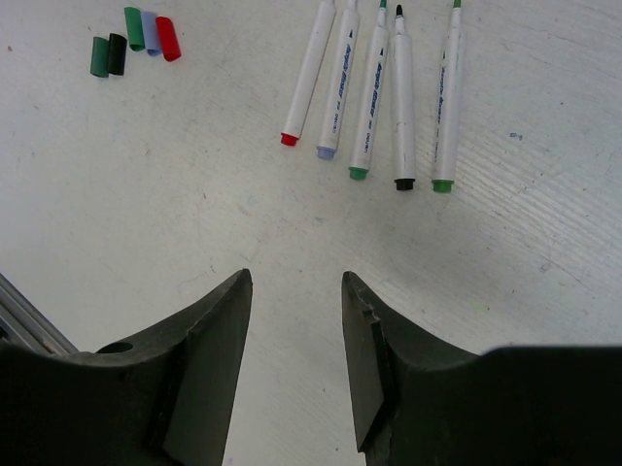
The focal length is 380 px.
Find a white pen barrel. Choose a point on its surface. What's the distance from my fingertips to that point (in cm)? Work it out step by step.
Where the fingertips would meet: at (295, 281), depth: about 14.9 cm
White pen barrel: at (376, 55), depth: about 23.3 cm
Ahead = object depth - fingertip depth = 23.3 - 14.9 = 8.4 cm
Right of the fingertips: about 4.6 cm
Down from the fingertips: about -12.9 cm
Total distance = sqrt(ahead^2 + right^2 + down^2) = sqrt(8.4^2 + 4.6^2 + (-12.9)^2) = 16.1 cm
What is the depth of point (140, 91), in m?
0.312
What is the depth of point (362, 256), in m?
0.254
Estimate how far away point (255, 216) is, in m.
0.282
